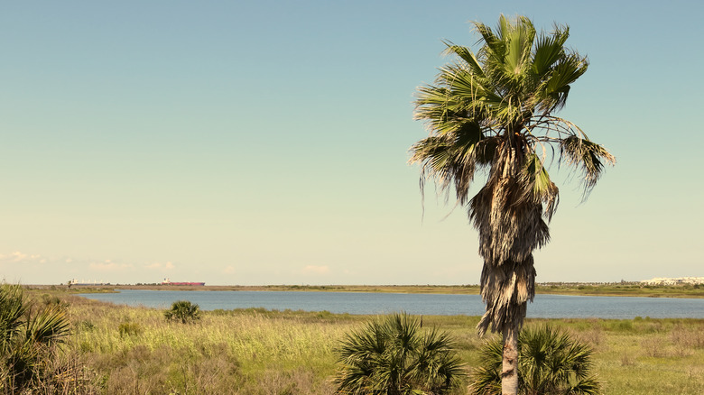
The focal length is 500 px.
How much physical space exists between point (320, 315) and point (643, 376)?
40.9 m

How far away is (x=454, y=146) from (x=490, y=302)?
3.72 meters

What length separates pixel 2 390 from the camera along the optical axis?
30.4ft

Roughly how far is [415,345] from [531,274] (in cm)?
311

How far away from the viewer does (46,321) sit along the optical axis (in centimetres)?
1059

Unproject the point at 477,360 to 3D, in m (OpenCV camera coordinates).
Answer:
(5.53, 7.15, 22.06)

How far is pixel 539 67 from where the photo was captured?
11.4 meters

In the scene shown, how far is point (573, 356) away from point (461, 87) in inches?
280

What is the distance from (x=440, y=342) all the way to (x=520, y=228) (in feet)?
10.8

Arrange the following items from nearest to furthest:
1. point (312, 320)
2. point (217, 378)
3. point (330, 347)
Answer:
point (217, 378) → point (330, 347) → point (312, 320)

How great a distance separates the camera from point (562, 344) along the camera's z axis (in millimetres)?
12484

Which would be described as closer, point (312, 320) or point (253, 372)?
point (253, 372)

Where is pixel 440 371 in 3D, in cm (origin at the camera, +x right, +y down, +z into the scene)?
(209, 407, 1179)

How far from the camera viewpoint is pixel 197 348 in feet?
68.3

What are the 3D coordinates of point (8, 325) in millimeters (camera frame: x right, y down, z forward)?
(-7051, 2622, 10320)

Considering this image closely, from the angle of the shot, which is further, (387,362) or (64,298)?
(64,298)

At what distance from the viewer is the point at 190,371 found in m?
15.7

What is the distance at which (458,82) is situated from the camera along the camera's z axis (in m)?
12.1

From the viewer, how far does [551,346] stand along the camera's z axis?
1252 cm

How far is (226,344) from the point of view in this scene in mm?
21797

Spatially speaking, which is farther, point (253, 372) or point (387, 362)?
point (253, 372)

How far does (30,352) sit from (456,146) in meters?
10.0

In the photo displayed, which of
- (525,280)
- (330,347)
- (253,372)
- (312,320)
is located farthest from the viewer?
(312,320)
